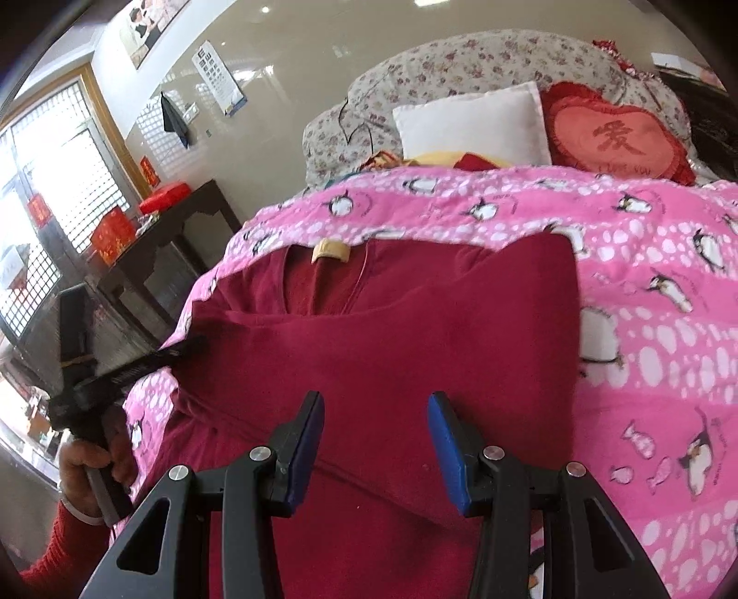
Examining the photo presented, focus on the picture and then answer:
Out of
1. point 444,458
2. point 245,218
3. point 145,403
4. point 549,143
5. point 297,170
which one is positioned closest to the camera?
point 444,458

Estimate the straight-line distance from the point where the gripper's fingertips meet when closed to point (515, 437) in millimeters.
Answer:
67

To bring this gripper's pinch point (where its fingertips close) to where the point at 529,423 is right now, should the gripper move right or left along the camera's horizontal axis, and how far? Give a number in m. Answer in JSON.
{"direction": "right", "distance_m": 0.068}

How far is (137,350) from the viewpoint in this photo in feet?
5.652

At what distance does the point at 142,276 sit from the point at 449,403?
1647 millimetres

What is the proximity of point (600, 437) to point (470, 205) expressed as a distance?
30.0 cm

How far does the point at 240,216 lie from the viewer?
1.664 m

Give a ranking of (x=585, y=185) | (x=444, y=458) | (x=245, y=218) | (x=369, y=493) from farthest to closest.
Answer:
1. (x=245, y=218)
2. (x=585, y=185)
3. (x=369, y=493)
4. (x=444, y=458)

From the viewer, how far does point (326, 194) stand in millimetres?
395

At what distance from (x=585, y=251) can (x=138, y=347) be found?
101.69 inches

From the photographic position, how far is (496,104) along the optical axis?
0.487m

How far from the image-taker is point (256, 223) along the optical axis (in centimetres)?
59.0

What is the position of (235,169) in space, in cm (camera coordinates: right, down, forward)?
(-80.5, -94.0, 137.2)

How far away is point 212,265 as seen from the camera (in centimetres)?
217.9

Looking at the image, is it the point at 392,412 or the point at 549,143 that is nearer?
the point at 392,412

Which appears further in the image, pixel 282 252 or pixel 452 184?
pixel 452 184

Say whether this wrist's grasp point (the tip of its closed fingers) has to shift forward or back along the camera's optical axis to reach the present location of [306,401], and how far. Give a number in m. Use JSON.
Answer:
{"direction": "back", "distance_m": 0.024}

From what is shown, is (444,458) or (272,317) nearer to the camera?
(444,458)

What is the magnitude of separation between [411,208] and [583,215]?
0.706ft

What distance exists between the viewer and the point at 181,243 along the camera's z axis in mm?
2004

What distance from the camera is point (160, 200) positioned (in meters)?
1.365

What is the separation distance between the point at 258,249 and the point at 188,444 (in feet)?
0.926

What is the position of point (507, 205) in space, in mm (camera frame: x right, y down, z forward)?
(155, -139, 277)

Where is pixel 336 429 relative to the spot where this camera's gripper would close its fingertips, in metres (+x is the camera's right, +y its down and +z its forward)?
(-0.022, 0.024, 0.030)

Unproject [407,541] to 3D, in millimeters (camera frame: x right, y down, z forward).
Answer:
(19, 114, 119)

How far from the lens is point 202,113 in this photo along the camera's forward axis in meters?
1.080

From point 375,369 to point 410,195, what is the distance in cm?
28.9
